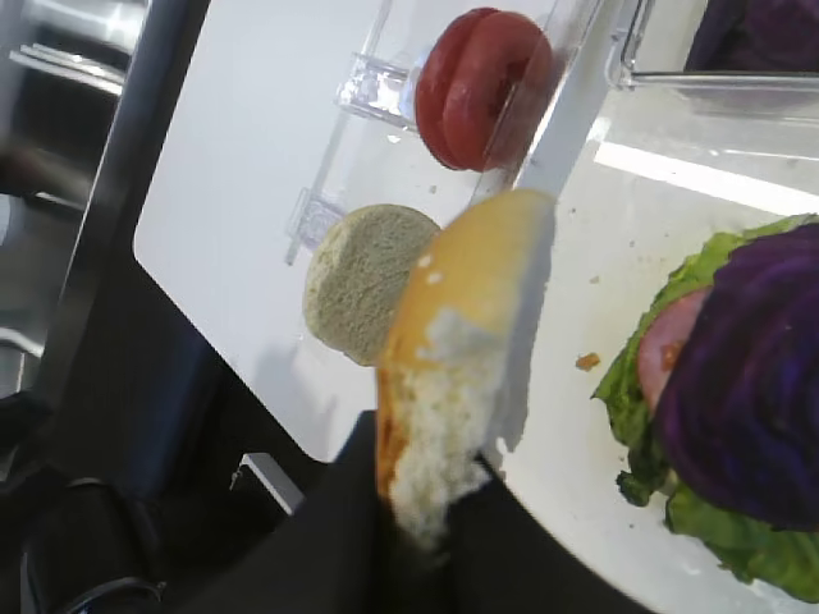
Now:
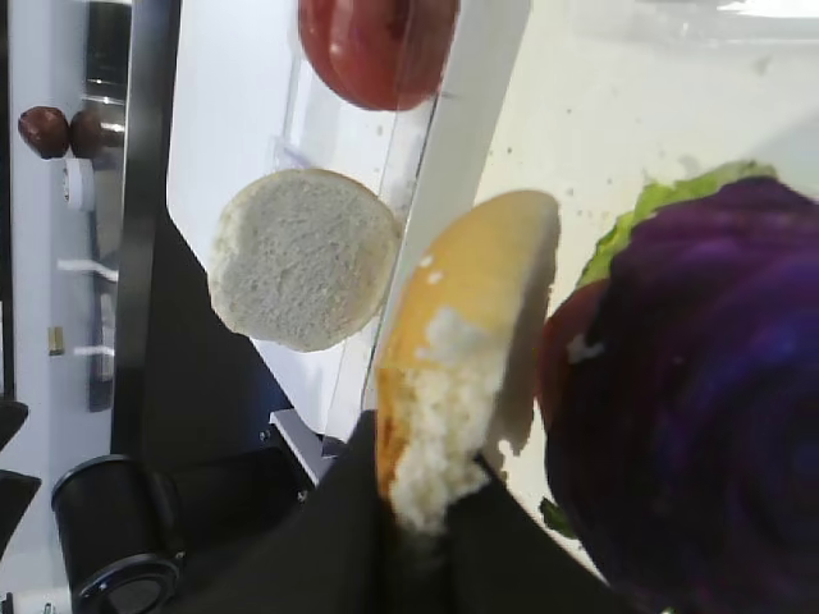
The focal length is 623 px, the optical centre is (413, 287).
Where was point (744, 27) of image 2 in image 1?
[779, 138]
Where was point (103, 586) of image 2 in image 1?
[83, 612]
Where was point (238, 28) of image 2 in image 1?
[267, 94]
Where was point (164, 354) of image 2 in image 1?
[85, 404]
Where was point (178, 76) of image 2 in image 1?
[173, 128]
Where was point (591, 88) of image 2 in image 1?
[654, 169]
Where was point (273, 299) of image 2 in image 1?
[351, 313]
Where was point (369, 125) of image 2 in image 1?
[420, 185]
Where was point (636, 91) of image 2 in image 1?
[693, 174]
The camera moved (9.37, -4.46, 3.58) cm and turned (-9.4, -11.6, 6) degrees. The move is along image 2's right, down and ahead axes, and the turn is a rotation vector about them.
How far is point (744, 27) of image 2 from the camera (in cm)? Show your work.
Same point in image 1: (779, 138)
Lens distortion: small
Corrected for the turn = (779, 138) rotated by (9.4, 11.6, -6) degrees = (980, -66)
Parallax in x = 980 - 744 = 236 px
Pixels from centre = 980 - 413 = 567 px
Depth = (focal length * move right - pixels from centre * move ahead) / parallax = (623 * 9.37 - 567 * 3.58) / 236 = (5837.51 - 2029.86) / 236 = 3807.65 / 236 = 16.1 cm
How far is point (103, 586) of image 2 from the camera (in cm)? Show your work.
Same point in image 1: (83, 612)
Lens distortion: small
Corrected for the turn = (83, 612) rotated by (9.4, 11.6, -6) degrees = (272, 495)
Parallax in x = 272 - 103 = 169 px
Pixels from centre = 272 - 413 = -141 px
Depth = (focal length * move right - pixels from centre * move ahead) / parallax = (623 * 9.37 - (-141) * 3.58) / 169 = (5837.51 - (-504.78)) / 169 = 6342.29 / 169 = 37.5 cm
